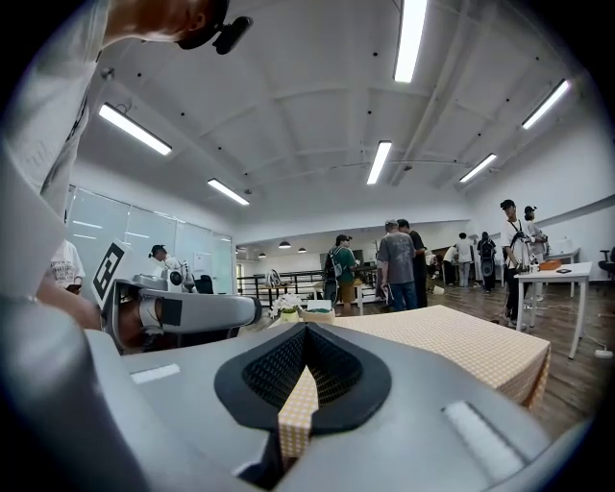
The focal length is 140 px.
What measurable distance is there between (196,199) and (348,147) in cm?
396.3

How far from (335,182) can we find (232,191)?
294.2 centimetres

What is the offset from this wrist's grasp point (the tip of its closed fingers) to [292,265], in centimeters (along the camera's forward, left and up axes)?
(578.4, 61.5, -63.4)

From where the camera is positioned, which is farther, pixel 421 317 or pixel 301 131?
pixel 301 131

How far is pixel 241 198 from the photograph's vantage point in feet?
10.219

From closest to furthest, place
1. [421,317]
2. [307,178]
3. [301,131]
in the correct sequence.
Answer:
[421,317] < [301,131] < [307,178]

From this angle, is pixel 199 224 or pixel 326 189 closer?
pixel 199 224

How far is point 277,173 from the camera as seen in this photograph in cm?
365.5

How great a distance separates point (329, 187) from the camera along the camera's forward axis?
426.4 centimetres

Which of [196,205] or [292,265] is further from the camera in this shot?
[292,265]

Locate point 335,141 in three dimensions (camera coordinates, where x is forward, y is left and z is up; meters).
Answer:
(2.698, -0.611, 2.338)

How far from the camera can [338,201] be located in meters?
4.187

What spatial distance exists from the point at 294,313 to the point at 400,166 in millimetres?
4069

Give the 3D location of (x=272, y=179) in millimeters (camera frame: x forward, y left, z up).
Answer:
(3675, 966, 1913)

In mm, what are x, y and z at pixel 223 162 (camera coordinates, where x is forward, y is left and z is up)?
(2773, 1945, 1991)

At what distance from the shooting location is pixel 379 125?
2.128 meters

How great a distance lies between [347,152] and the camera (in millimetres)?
2967

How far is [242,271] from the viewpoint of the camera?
6212 millimetres

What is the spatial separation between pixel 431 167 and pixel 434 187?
3.454 ft

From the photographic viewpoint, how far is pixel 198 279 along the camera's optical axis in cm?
303.0

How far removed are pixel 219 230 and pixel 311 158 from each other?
10.891ft

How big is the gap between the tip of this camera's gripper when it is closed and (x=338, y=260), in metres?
2.361

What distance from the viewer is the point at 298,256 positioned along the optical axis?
590.2 cm

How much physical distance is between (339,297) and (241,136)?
11.945 feet

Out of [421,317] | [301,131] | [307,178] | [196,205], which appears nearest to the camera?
[421,317]

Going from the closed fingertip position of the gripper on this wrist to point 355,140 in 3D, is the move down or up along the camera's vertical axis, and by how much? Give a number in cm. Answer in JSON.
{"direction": "up", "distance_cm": 236.5}

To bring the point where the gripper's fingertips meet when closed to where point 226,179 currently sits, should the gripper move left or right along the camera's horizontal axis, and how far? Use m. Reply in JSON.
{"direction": "left", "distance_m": 2.148}
